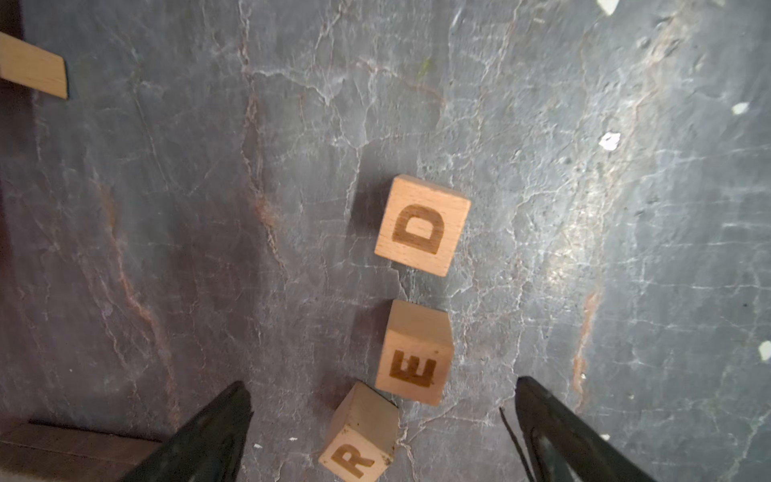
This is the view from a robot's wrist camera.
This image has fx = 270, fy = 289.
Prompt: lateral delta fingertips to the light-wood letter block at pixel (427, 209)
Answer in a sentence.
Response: My estimate is 17 mm right.

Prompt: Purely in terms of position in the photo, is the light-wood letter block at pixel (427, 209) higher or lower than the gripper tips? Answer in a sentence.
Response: The light-wood letter block at pixel (427, 209) is higher in the photo.

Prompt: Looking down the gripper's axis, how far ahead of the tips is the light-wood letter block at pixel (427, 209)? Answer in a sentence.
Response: I'd say 33 mm.

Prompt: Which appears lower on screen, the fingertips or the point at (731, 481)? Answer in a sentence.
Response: The point at (731, 481) is lower in the photo.

